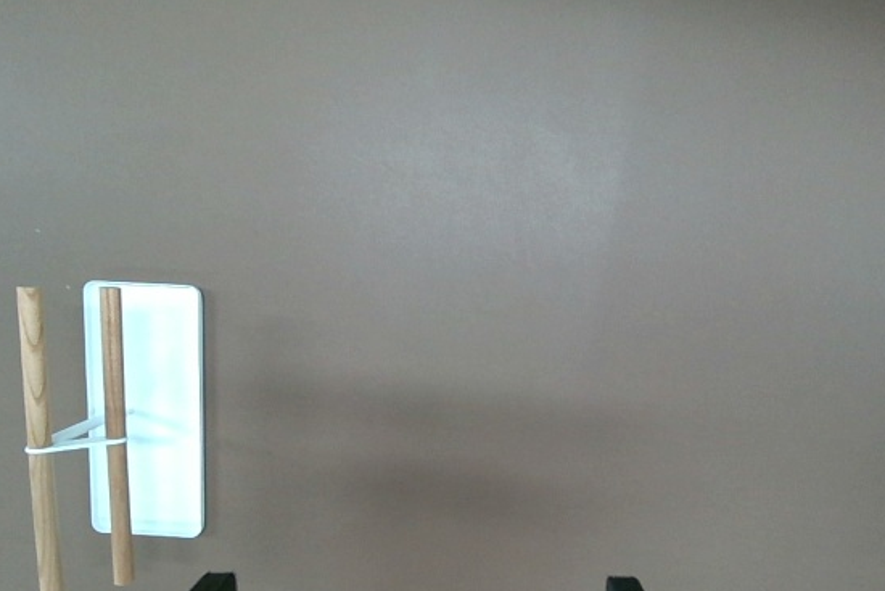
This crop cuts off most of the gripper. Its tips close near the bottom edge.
- For pointing straight at the wooden rod at (31,306), is the needed shift up or down in the camera frame?
- Up
- Is the wooden rod at (31,306) found on the right side of the jaws from the camera's view? (yes/no)
- No
- Moving forward 0.17 metres along where it's aimed, does the hand stay short of the wooden rod at (31,306)? (yes/no)
- Yes
